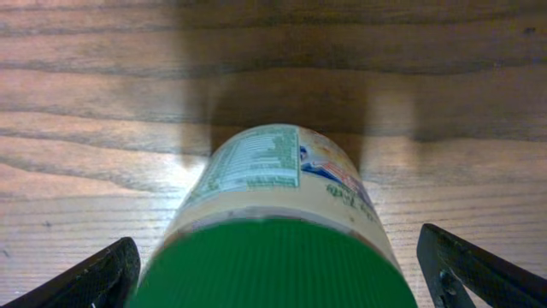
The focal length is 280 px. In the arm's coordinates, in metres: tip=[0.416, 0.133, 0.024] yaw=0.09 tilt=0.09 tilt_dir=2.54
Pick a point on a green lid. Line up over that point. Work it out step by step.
Green lid: at (273, 261)
Where the gripper would land: (276, 200)
Gap right in the picture ~ 0.004 m
Gap up in the picture ~ 0.032 m (measured parallel to the ground, though from here the point appears below the landing spot)
Picture right, in the arm's axes = (cos(yaw), sin(yaw)) = (cos(0.09), sin(0.09)) = (0.996, 0.090)
Picture up, in the arm's axes = (-sin(yaw), cos(yaw)) = (-0.090, 0.996)
Move = gap right * picture right + gap up * picture up = 0.004 * (0.996, 0.090) + 0.032 * (-0.090, 0.996) = (0.001, 0.032) m
Goal = tip + move = (0.416, 0.133) + (0.001, 0.032) = (0.417, 0.165) m
Length of the move = sqrt(0.001**2 + 0.032**2) = 0.032 m
Lined up to begin with (within 0.02 m)? 0.032 >= 0.02, so no
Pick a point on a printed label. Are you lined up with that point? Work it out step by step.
Printed label: at (256, 163)
Where the gripper would land: (276, 200)
Gap right in the picture ~ -0.003 m
Gap up in the picture ~ 0.037 m
Picture right, in the arm's axes = (cos(yaw), sin(yaw)) = (cos(0.09), sin(0.09)) = (0.996, 0.090)
Picture up, in the arm's axes = (-sin(yaw), cos(yaw)) = (-0.090, 0.996)
Move = gap right * picture right + gap up * picture up = -0.003 * (0.996, 0.090) + 0.037 * (-0.090, 0.996) = (-0.006, 0.037) m
Goal = tip + move = (0.416, 0.133) + (-0.006, 0.037) = (0.410, 0.170) m
Length of the move = sqrt((-0.006)**2 + 0.037**2) = 0.037 m
Lined up (within 0.02 m)? 0.037 >= 0.02, so no
